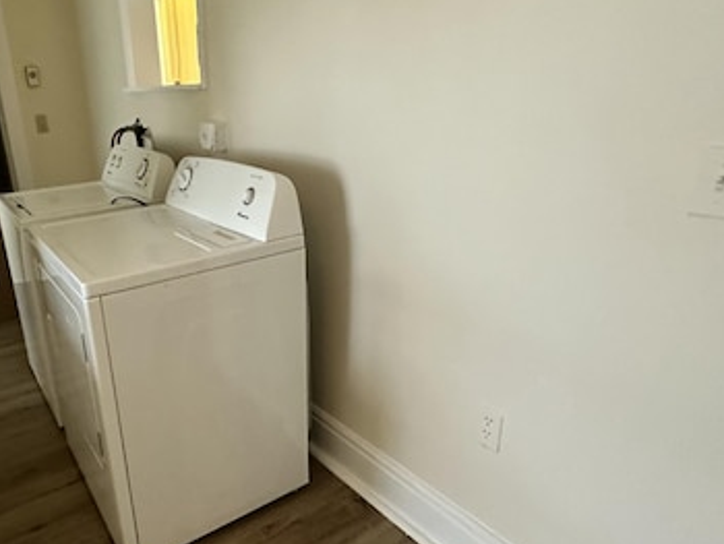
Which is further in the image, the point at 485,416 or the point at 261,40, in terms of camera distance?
the point at 261,40

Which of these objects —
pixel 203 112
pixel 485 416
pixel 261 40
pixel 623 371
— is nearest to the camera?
pixel 623 371

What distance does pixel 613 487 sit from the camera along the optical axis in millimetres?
1246

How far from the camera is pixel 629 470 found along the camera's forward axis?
121cm

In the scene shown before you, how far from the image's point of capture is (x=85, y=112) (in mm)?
3056

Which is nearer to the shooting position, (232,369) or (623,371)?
(623,371)

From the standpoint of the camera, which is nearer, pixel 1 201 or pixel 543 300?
pixel 543 300

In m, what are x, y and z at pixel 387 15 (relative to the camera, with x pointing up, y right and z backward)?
(0.65, 0.05, -1.38)

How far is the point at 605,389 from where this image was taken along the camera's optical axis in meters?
1.21

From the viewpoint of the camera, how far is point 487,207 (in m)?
1.30

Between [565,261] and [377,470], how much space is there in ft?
3.05

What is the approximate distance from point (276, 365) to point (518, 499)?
0.71m

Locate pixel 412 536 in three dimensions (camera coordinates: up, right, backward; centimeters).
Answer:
(-80, 13, -166)

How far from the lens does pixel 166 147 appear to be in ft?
7.77

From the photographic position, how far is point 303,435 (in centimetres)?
172

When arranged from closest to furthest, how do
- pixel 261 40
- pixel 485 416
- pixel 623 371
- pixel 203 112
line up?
1. pixel 623 371
2. pixel 485 416
3. pixel 261 40
4. pixel 203 112

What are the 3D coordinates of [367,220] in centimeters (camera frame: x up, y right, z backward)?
(15, -1, -158)

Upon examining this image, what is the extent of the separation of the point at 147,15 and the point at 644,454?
252 centimetres

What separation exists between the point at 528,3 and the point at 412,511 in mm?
1374

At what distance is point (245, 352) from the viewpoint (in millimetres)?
1479

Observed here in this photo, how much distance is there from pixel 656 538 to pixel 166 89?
2.27m

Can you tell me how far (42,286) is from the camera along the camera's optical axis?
1559 millimetres

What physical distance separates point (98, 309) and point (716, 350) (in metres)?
1.21
